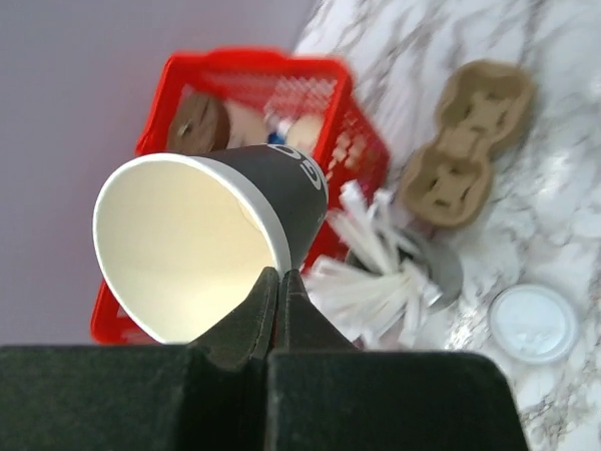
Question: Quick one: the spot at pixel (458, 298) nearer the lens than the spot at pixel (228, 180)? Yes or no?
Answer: No.

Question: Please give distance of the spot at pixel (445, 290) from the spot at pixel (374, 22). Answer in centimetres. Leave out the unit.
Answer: 47.5

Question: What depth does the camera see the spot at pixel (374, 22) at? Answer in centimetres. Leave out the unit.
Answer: 67.2

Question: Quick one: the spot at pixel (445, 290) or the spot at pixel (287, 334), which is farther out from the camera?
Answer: spot at pixel (445, 290)

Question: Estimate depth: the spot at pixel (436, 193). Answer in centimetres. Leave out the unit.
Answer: 54.5

